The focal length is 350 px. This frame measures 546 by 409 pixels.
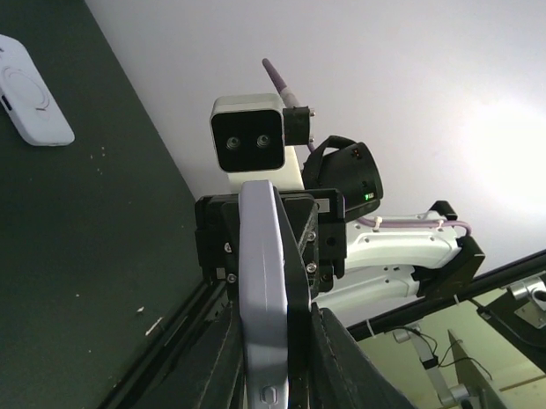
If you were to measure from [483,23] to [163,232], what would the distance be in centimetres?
71.9

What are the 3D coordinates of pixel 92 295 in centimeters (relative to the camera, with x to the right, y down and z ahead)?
(-20.5, 10.4, 39.0)

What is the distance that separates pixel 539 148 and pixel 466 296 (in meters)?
0.345

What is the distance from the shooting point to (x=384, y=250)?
0.401 metres

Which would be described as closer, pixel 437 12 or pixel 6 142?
pixel 6 142

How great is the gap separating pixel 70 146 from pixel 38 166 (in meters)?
0.074

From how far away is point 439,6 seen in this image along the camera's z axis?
0.669 m

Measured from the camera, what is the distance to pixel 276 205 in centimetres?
11.5

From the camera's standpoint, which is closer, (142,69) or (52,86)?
(52,86)

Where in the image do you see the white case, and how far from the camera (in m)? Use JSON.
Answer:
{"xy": [31, 101], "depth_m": 0.421}

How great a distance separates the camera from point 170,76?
77.5cm

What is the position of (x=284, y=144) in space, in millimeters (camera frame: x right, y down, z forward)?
(7, -37, 212)

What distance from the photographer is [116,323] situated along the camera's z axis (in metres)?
0.405

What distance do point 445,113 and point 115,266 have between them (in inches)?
26.39

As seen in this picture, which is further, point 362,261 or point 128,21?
point 128,21

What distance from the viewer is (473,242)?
0.428 m

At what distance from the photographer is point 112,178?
0.520 meters

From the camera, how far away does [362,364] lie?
2.42 inches

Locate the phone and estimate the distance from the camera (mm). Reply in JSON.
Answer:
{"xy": [265, 292], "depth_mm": 86}
